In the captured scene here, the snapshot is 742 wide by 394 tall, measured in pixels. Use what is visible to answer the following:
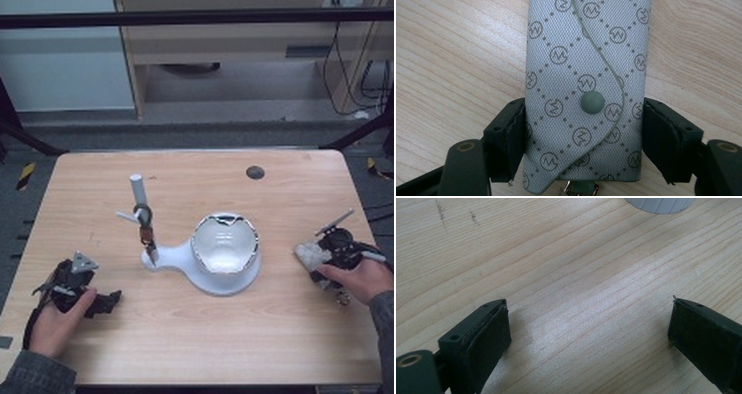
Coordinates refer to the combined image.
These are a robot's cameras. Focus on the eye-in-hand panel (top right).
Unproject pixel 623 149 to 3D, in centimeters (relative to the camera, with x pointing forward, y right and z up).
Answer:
(7.7, 2.4, -2.2)

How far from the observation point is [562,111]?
0.074 metres

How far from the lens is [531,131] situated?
7.7cm

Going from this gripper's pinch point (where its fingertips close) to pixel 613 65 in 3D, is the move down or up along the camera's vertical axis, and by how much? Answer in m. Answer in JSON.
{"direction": "up", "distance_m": 0.020}

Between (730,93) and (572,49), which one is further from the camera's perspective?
(730,93)

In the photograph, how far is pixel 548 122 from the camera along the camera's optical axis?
75 millimetres

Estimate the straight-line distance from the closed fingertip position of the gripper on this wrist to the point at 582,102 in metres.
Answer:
0.040

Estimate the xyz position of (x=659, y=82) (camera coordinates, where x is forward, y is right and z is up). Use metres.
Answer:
(0.108, 0.056, 0.010)

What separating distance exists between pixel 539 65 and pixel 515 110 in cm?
2.2

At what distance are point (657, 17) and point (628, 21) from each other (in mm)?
46

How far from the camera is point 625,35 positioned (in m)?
0.075

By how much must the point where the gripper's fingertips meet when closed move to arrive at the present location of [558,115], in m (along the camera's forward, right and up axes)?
(-0.038, -0.013, -0.001)

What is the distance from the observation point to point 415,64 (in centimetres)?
10.6

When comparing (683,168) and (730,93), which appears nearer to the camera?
(683,168)

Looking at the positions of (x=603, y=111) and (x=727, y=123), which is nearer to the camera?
(x=603, y=111)

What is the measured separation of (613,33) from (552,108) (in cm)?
4.1

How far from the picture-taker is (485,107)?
0.351 ft

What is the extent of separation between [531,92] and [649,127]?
54mm

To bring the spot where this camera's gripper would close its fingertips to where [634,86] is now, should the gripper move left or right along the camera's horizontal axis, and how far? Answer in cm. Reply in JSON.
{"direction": "right", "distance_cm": 2.0}

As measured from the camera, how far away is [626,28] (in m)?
0.075

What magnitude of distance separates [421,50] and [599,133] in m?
0.115

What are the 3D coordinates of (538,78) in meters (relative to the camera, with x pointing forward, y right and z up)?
(0.075, -0.013, 0.008)

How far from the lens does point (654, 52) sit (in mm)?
108

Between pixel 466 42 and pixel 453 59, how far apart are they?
13mm

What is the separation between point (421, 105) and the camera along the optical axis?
0.106 m
